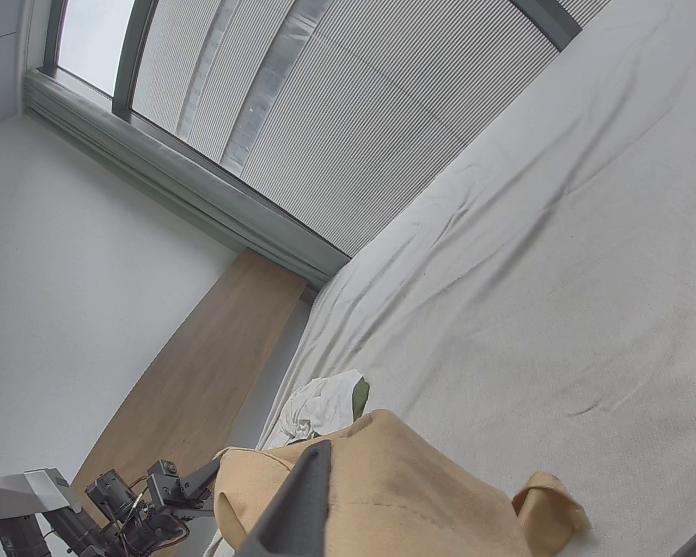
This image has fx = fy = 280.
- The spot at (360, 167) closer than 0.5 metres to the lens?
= No
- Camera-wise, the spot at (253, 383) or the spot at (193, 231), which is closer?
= spot at (253, 383)
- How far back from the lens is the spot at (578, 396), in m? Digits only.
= 0.21
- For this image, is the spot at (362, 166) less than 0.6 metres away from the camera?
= No
